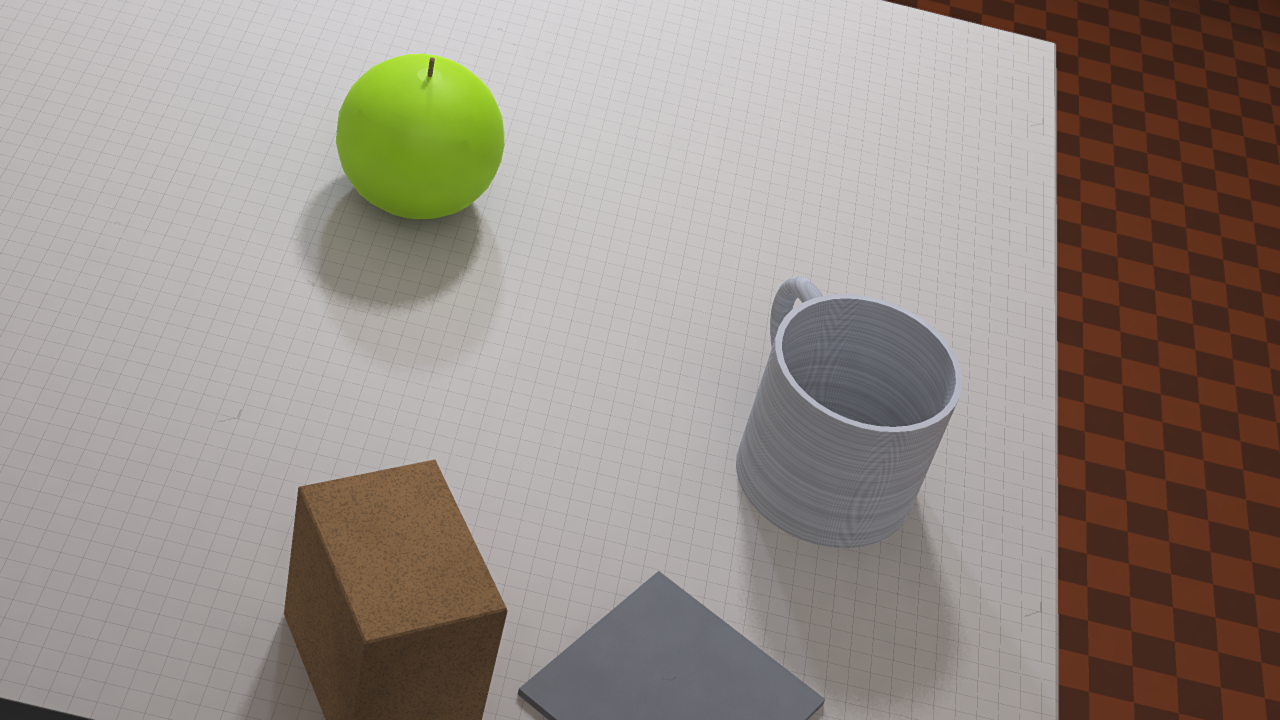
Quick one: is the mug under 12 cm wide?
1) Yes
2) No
1
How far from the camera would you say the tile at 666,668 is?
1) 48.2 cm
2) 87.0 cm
2
